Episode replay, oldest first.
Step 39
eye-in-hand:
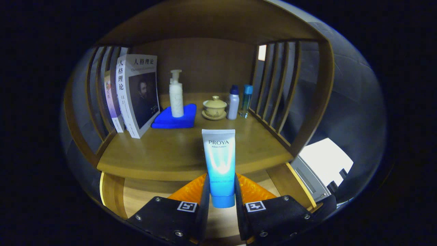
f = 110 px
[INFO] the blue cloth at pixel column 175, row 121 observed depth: 0.324 meters
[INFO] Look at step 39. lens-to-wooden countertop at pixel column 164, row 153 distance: 0.232 meters
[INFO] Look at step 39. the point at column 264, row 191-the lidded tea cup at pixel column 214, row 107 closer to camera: the point at column 264, row 191
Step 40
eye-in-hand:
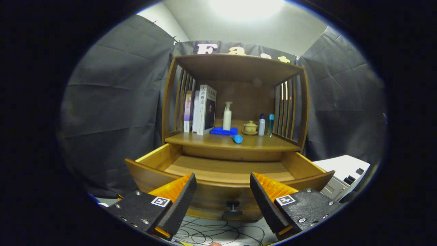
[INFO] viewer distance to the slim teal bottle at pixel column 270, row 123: 0.601 meters
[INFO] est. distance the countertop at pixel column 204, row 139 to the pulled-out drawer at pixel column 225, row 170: 0.162 meters
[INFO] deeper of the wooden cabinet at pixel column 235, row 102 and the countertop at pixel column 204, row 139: the wooden cabinet
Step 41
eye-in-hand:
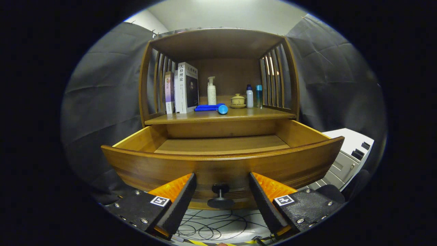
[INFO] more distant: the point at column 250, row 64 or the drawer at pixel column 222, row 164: the point at column 250, row 64
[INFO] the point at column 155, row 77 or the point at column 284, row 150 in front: the point at column 284, row 150
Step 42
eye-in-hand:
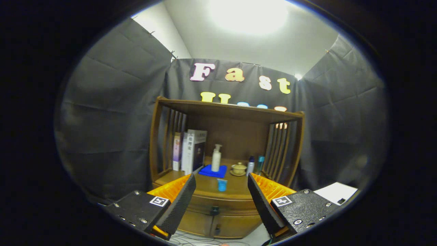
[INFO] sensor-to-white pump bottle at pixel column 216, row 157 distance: 0.581 meters
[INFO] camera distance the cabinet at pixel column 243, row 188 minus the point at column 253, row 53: -1.582 meters
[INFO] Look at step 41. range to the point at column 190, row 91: 0.486 meters
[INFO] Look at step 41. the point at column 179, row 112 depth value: 0.512 meters
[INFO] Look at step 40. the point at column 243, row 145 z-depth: 0.399 meters
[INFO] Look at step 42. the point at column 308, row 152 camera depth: 0.878 meters
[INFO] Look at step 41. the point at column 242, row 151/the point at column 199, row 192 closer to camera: the point at column 199, row 192
